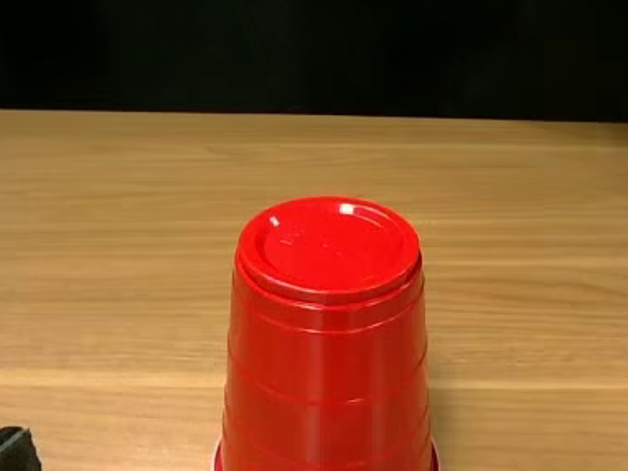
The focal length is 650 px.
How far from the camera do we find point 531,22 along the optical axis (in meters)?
0.60

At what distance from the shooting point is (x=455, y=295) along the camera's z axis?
37.9 centimetres

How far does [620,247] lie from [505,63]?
26.3 cm

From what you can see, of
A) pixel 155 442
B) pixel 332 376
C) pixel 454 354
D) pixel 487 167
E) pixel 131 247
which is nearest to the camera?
pixel 332 376

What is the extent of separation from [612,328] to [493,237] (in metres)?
0.11

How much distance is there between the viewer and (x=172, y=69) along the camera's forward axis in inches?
25.80

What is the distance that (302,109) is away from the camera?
662 mm

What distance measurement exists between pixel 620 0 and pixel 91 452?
575 millimetres

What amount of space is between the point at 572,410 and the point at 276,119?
39.4 cm

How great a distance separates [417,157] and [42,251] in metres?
0.30

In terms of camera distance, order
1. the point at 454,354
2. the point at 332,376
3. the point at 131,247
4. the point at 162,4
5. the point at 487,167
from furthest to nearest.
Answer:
the point at 162,4, the point at 487,167, the point at 131,247, the point at 454,354, the point at 332,376

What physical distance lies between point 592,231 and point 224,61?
0.39 meters

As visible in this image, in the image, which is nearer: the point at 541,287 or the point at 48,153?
the point at 541,287

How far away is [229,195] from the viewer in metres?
0.48

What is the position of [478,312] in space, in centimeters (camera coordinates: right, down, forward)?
(9.4, 4.4, 36.5)

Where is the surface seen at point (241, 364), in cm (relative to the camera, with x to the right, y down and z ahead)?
(-2.4, 4.4, 22.0)

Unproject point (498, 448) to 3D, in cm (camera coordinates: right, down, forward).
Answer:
(8.2, 9.5, 28.3)

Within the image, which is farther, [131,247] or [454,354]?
[131,247]

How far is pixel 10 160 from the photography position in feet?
1.73

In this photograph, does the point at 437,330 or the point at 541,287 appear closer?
the point at 437,330

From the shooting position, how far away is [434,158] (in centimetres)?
53.8

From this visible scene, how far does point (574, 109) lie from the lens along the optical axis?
639mm

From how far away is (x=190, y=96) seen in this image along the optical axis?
0.67 metres
